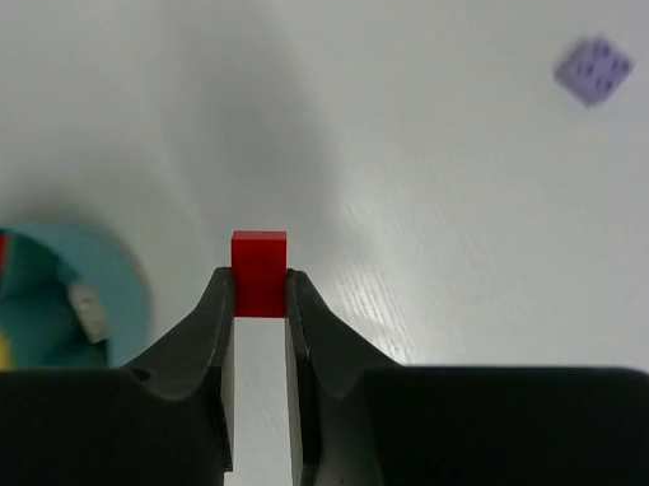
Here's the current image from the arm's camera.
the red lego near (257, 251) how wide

~0.6 inches

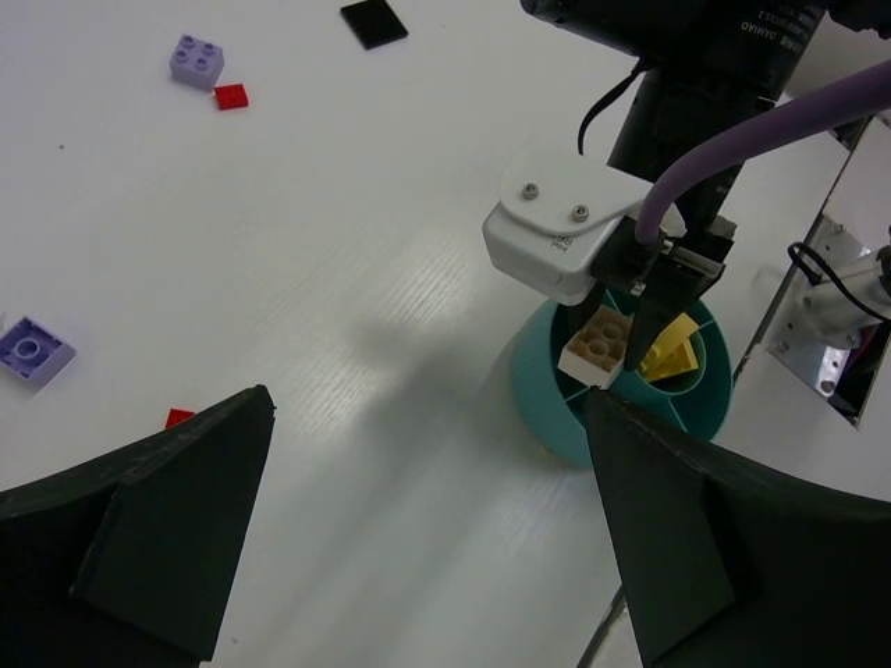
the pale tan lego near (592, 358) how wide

~1.3 inches

